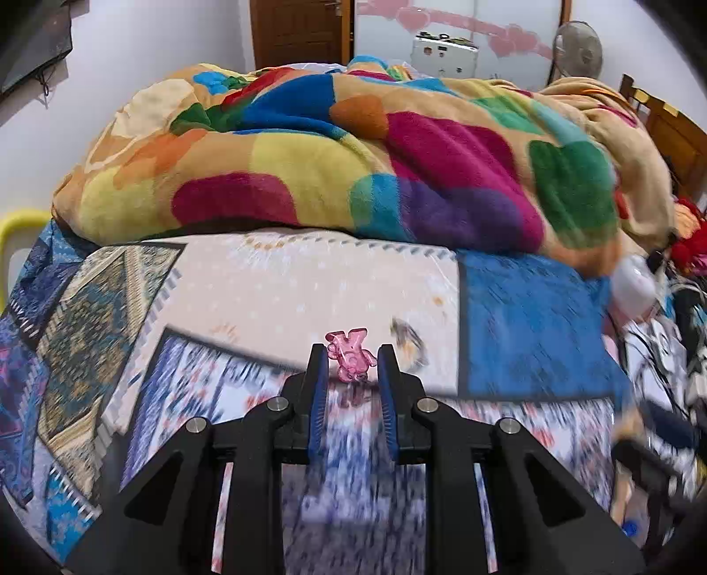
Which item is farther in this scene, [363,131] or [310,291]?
[363,131]

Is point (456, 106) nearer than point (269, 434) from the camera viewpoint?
No

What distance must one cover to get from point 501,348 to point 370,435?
9.3 centimetres

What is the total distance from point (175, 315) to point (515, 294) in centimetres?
24.0

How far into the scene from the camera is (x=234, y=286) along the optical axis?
17.2cm

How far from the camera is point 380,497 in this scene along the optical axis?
0.330ft

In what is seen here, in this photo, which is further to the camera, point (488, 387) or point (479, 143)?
point (479, 143)

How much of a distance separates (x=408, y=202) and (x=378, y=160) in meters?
0.050

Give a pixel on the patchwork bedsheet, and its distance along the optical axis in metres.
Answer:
(283,300), 0.166 metres

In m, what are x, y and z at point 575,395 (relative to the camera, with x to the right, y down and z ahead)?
(0.144, 0.071, 0.122)

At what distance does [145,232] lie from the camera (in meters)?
0.230

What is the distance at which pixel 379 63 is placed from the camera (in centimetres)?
55.2

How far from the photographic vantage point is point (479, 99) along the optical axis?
0.854 ft

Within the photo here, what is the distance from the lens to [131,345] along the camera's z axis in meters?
0.144

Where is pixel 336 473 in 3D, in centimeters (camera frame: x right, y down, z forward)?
(-0.9, 9.1, 10.8)

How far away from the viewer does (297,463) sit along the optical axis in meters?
0.064

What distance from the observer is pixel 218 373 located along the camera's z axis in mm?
137

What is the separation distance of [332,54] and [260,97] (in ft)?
6.894
